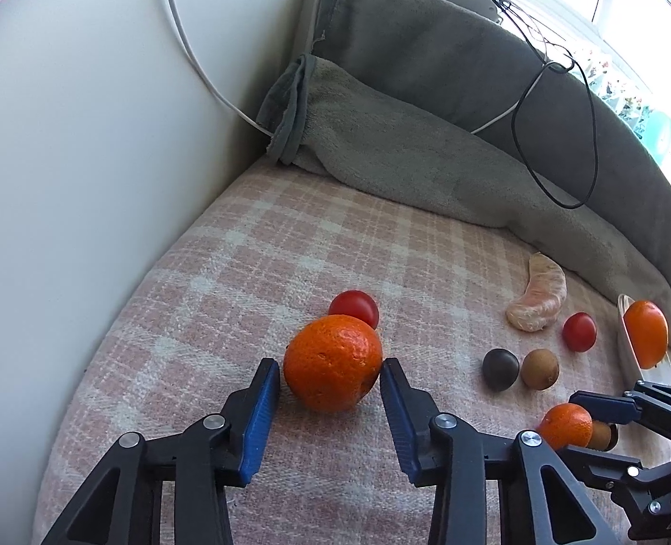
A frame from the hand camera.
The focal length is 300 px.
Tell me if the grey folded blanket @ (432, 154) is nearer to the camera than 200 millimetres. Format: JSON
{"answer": false}

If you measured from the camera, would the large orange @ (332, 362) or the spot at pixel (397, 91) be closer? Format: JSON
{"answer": "large orange @ (332, 362)"}

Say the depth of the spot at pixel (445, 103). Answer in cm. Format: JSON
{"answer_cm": 24.5}

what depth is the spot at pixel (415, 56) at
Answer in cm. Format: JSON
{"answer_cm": 21.8}

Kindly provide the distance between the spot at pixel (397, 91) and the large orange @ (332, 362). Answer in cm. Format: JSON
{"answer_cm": 26.5}

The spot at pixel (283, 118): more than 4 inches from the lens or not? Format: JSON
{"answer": true}

